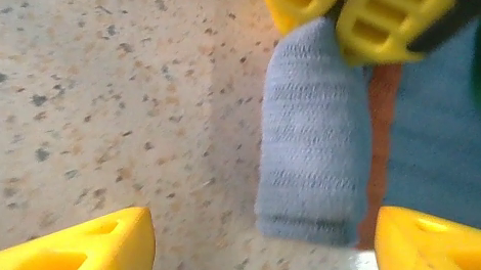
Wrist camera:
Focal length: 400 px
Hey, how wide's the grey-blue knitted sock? I'd put it at 3.1 cm.
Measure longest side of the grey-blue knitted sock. My estimate is 6.0 cm.
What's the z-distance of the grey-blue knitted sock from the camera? I'd say 10.7 cm.
